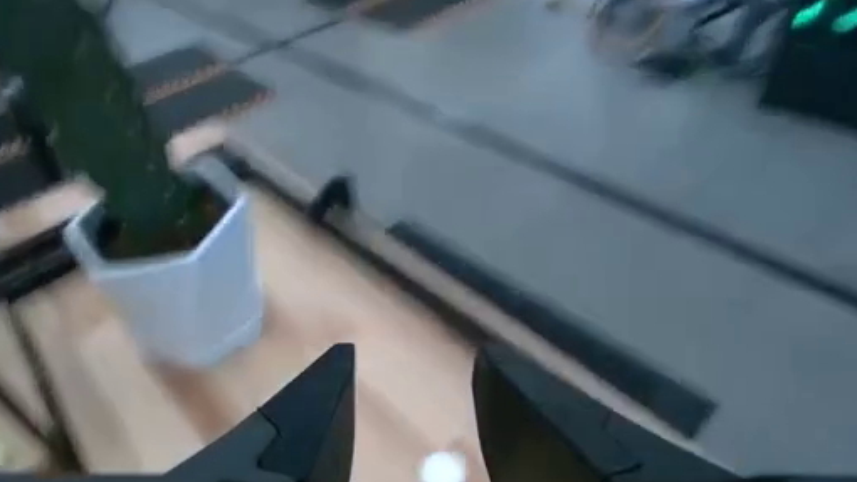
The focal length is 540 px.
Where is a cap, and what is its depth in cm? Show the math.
Position in the image: (442, 474)
Edge pixels: (419, 472), (466, 472)
Size in pixels = 466 - 419 = 47 px
Actual size ≈ 3.1 cm
Depth = focal length · actual size / size in pixels = 540 · 3.1 / 47 = 35.6 cm
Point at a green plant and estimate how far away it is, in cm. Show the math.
Position in the image: (103, 116)
Edge pixels: (46, 128), (128, 75)
Size in pixels = √((128 - 46)² + (128 - 75)²) = 98 px
Actual size ≈ 6.3 cm
Depth = focal length · actual size / size in pixels = 540 · 6.3 / 98 = 34.7 cm
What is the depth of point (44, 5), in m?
0.296
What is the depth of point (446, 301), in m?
0.514
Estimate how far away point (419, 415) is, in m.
0.445
